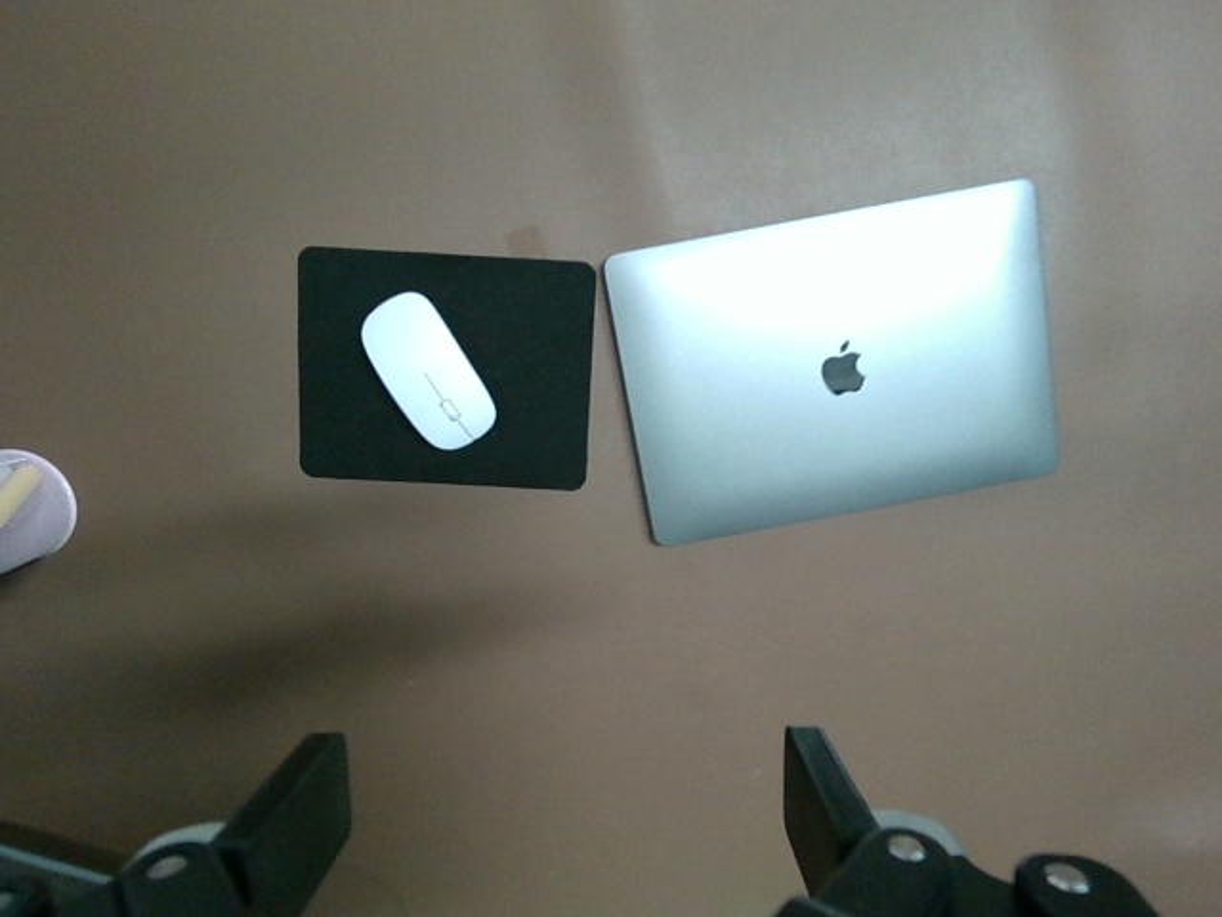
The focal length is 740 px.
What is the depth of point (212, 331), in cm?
51.4
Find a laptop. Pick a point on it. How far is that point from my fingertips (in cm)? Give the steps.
Where the fingertips would meet: pixel (570, 746), depth ≈ 16.4 cm
Laptop: pixel (833, 363), depth ≈ 52.3 cm
Ahead = object depth - fingertip depth = 52.3 - 16.4 = 35.9 cm
Right of the fingertips ≈ 16.3 cm
Down from the fingertips ≈ -13.5 cm
Total distance = √(ahead² + right² + down²) = √(35.9² + 16.3² + (-13.5)²) = 41.7 cm
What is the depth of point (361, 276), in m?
0.510
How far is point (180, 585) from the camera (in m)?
0.545
